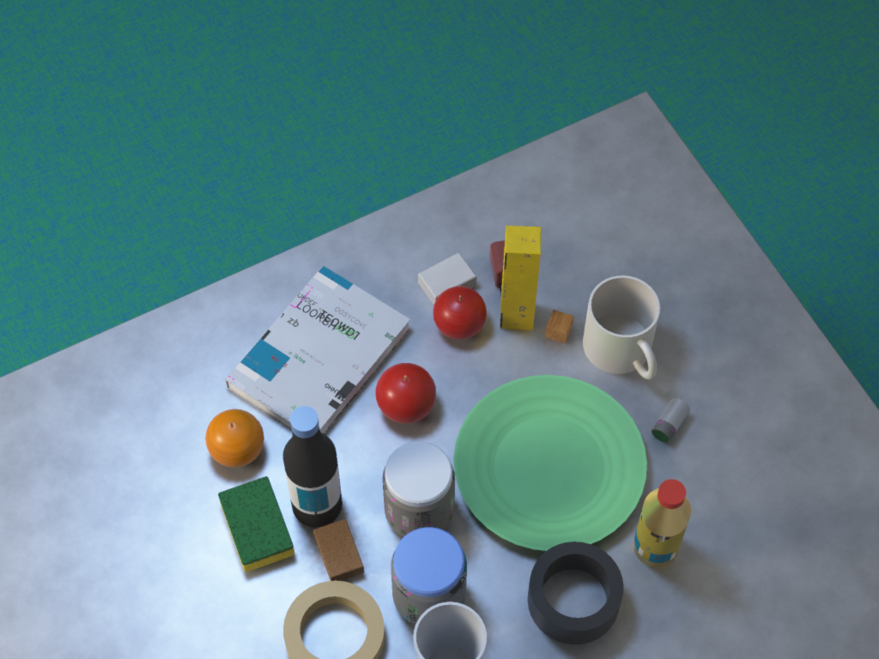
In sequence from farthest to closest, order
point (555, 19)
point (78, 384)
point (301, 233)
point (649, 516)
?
point (555, 19)
point (301, 233)
point (78, 384)
point (649, 516)

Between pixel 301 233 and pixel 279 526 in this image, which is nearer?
pixel 279 526

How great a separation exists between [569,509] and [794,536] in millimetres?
265

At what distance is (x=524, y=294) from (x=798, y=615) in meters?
0.494

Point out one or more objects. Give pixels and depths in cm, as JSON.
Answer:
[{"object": "jar", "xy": [418, 488], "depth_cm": 193.0}]

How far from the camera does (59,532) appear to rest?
202.2 centimetres

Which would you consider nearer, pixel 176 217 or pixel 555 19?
pixel 176 217

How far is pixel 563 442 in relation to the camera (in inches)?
81.71

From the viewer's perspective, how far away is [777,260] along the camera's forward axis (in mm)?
3104

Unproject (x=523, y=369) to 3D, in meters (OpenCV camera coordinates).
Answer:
(0.103, 0.049, 2.128)

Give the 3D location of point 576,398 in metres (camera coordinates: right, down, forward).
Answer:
(0.166, 0.084, 2.093)

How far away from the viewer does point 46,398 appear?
2.107m

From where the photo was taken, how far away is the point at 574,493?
2.043 meters

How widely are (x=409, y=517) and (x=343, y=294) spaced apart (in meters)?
0.333

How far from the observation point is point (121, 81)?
329.4cm

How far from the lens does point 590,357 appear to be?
2127 mm

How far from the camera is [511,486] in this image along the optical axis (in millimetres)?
2047

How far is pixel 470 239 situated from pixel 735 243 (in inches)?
13.40
